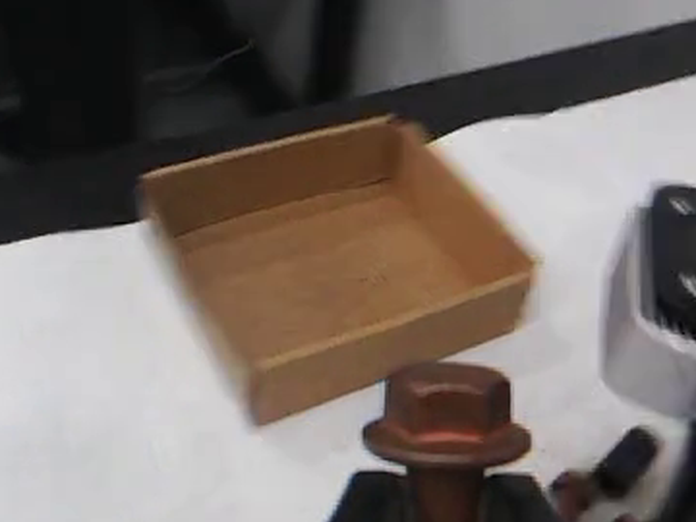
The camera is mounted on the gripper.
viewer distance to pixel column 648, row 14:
102.7 centimetres.
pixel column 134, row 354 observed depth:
46.6 centimetres.
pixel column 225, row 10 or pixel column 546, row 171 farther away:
Pixel column 225, row 10.
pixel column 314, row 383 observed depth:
43.6 centimetres.
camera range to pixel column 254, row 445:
43.1 centimetres.
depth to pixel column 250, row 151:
53.1 centimetres.
